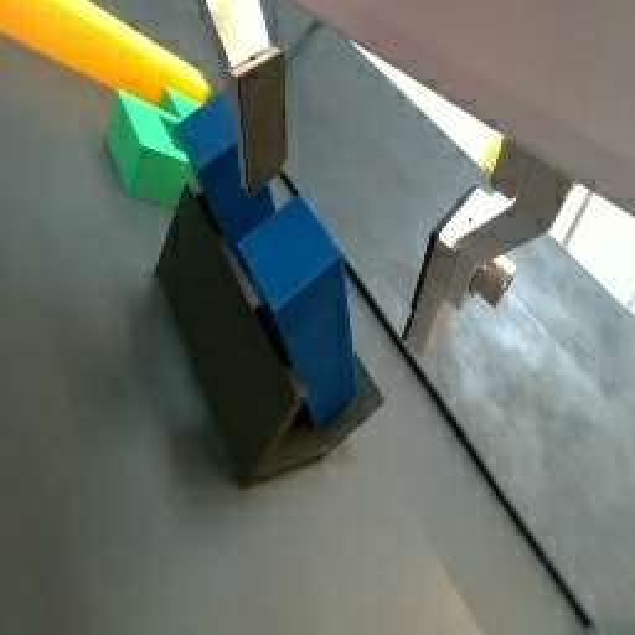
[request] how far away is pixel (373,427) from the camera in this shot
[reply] 27.4 centimeters
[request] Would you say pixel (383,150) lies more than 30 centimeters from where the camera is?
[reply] Yep
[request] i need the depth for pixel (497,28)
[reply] 5.8 centimeters
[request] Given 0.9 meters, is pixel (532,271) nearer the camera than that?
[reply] Yep
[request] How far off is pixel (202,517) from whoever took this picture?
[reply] 15.8 centimeters
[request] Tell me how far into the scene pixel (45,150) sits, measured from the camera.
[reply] 24.2 centimeters
